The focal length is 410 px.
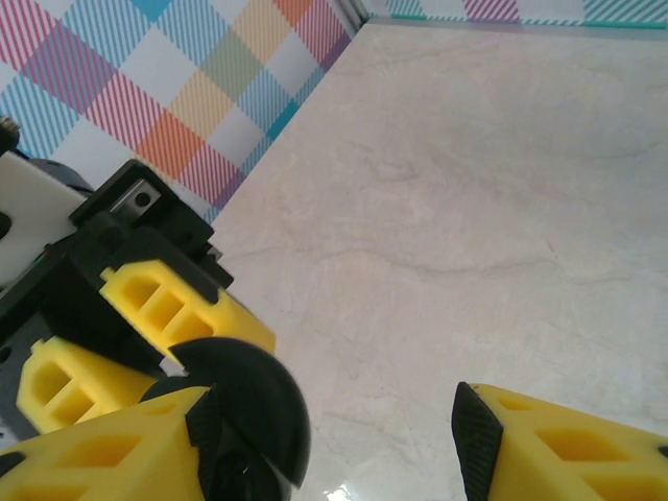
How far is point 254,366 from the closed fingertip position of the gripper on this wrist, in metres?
0.02

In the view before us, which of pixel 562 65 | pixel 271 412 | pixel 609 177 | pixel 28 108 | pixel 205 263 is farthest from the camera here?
pixel 28 108

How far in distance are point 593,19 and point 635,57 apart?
0.09m

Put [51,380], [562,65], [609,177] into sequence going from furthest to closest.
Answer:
[562,65] > [609,177] > [51,380]

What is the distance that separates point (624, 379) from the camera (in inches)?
12.74

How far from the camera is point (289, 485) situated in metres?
0.10

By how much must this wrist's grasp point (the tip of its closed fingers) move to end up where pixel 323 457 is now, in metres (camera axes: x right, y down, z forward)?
(-0.008, 0.183, 0.340)

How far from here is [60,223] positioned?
143 mm

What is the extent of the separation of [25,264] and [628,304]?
0.41 m

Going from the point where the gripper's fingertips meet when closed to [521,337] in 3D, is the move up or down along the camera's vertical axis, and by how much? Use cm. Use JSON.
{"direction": "down", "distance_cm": 4.4}

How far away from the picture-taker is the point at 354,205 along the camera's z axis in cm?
57.0

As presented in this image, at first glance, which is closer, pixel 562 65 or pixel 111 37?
pixel 562 65

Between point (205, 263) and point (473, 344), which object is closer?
point (205, 263)

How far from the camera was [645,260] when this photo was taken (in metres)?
0.35

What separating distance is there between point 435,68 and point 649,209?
35.7cm

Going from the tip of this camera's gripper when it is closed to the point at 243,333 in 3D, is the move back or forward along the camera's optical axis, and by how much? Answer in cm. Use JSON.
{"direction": "forward", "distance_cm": 2.9}

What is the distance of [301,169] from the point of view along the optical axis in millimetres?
670

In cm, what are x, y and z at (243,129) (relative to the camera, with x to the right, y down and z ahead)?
(-16.1, -23.1, 77.3)

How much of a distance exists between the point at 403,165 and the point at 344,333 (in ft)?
0.78

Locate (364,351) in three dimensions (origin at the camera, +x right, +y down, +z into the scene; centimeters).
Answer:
(4.0, 11.2, 46.1)

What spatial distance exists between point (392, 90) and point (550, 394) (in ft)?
1.56

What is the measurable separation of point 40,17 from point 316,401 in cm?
60.5

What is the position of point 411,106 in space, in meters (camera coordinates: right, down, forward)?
(0.120, -0.211, 0.595)

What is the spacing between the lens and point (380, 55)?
2.264 ft

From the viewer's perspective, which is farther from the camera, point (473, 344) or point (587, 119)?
point (587, 119)

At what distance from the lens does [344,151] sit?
0.63 m

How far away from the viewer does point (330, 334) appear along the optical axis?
0.50 meters
